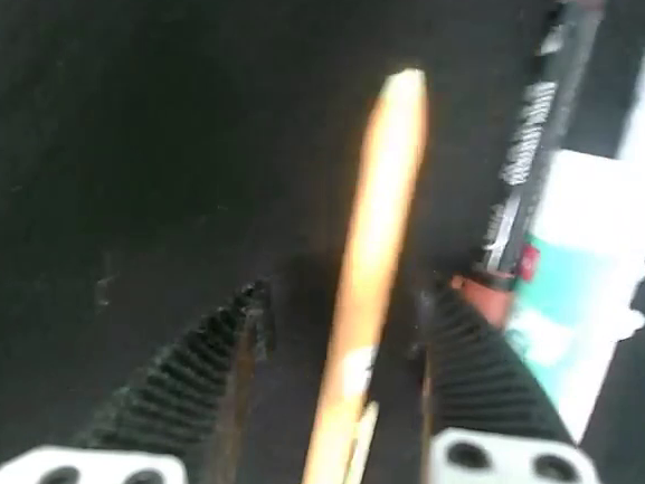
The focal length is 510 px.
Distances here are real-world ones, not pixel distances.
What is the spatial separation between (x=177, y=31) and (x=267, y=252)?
2.28 inches

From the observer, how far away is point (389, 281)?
0.429 feet

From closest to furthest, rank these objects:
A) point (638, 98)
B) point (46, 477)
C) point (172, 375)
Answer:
point (46, 477), point (172, 375), point (638, 98)

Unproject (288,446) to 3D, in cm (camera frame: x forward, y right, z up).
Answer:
(15.0, -1.0, -5.9)

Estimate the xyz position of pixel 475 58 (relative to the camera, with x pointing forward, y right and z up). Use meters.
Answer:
(0.125, 0.038, 0.045)

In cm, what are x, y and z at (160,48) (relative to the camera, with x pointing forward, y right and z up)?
(11.9, -3.8, 4.6)

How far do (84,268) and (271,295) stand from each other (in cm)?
4.9

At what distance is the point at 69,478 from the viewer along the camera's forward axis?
0.074 meters

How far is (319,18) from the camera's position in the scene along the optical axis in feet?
0.394

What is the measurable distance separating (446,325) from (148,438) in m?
0.063

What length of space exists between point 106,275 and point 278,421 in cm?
6.3

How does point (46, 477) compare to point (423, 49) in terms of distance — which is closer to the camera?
point (46, 477)

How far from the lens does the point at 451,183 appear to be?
0.132 meters

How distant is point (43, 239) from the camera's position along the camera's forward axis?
0.129 metres

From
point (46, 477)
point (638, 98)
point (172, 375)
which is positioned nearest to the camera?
point (46, 477)

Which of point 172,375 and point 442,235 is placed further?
point 442,235

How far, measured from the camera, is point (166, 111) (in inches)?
4.83

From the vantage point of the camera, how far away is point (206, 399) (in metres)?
0.091

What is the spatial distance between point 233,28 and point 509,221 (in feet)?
0.268

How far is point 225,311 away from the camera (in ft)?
0.383

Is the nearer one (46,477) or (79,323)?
(46,477)

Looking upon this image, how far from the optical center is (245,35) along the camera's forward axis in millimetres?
120

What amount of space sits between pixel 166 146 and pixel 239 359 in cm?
5.6
